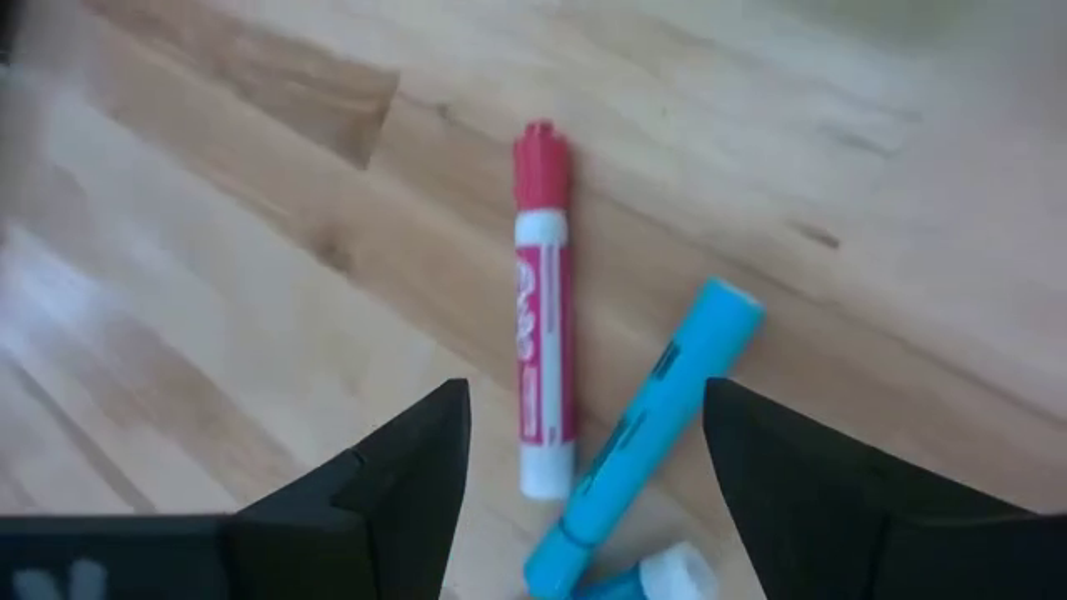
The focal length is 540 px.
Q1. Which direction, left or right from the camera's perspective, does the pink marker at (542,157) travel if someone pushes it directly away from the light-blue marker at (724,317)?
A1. left

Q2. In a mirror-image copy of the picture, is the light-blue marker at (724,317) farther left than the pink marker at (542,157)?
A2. yes

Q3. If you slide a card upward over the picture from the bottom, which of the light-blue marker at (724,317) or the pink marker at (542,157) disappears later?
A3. the pink marker

